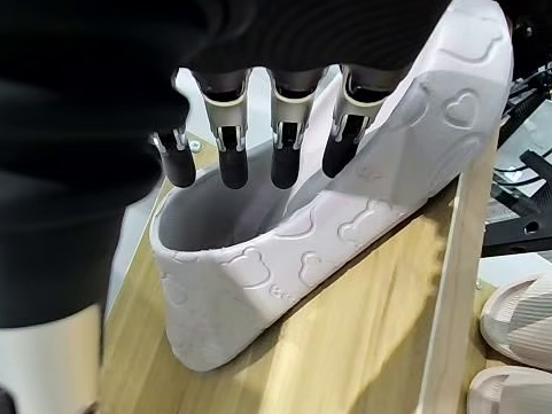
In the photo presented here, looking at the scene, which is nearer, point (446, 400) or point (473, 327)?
point (446, 400)

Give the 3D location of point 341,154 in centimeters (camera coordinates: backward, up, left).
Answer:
(-14.3, 2.0, -2.5)

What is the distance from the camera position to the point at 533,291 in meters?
0.298

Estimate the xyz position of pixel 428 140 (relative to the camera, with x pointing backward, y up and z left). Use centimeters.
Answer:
(-13.0, 2.2, -5.2)

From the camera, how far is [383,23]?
75 mm

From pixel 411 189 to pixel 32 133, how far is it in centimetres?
11.9

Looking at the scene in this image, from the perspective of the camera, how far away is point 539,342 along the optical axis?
0.278 meters

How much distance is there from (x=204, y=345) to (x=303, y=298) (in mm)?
57

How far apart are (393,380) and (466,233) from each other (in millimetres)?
55

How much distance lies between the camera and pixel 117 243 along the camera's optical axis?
0.206 feet

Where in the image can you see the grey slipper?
(303,220)

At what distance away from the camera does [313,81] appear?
11.6 centimetres

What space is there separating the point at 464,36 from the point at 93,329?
0.138 meters

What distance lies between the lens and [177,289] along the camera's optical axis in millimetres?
164

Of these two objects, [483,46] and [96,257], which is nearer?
[96,257]

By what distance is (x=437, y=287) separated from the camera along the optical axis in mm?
115

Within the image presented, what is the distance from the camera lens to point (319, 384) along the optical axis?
12.8 cm
